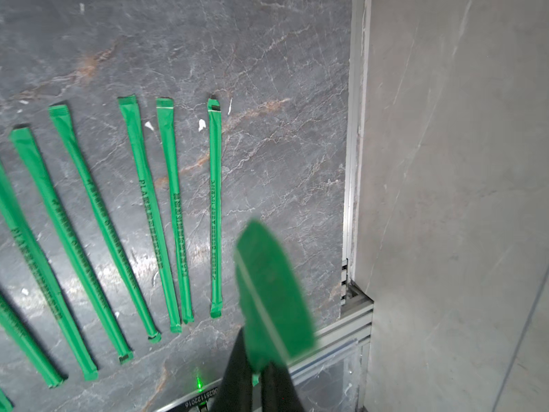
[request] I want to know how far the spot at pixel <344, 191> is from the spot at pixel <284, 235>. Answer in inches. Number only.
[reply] 4.1
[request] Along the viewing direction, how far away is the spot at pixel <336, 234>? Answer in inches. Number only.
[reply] 13.7
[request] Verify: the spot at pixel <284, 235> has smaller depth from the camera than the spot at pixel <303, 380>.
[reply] No
